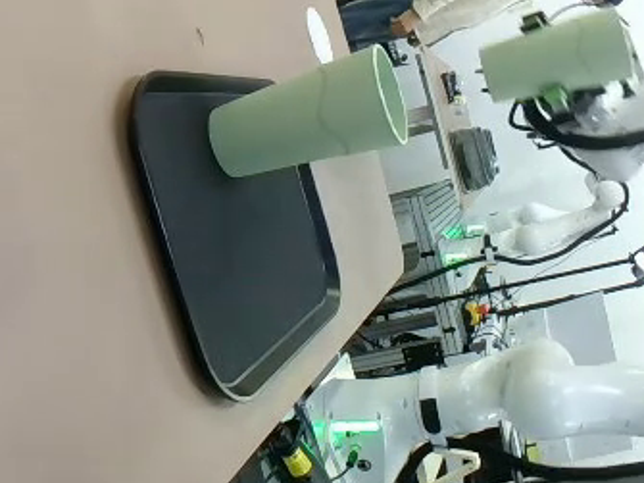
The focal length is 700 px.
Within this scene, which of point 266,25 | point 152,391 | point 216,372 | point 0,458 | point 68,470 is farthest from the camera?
point 266,25

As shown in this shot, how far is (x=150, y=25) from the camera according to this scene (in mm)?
543

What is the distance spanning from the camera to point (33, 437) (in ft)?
1.047

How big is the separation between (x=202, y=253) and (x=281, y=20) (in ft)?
1.558

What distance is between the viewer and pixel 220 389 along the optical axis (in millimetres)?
499

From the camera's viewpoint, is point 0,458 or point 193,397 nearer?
point 0,458

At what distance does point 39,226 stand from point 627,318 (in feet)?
10.146

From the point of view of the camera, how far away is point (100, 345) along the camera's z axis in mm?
394

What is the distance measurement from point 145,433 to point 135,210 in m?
0.150

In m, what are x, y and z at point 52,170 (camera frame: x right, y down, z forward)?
(-0.157, -0.044, 0.387)

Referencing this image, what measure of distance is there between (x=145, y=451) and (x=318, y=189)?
0.525m

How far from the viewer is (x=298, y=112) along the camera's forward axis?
54.7cm

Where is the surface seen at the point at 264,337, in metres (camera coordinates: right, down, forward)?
(-0.052, 0.085, 0.618)

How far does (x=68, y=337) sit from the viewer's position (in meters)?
0.367

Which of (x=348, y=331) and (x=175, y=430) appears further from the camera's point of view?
(x=348, y=331)

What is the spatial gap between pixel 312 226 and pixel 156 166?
334 millimetres

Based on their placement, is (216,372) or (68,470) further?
(216,372)

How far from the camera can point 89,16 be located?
1.502 feet

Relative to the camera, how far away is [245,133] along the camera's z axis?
569 millimetres

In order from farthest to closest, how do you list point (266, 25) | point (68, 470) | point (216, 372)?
1. point (266, 25)
2. point (216, 372)
3. point (68, 470)

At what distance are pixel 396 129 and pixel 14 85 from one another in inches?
11.91

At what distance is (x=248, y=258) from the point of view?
62.3cm

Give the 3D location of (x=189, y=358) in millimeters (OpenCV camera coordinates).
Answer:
(-95, 82, 485)
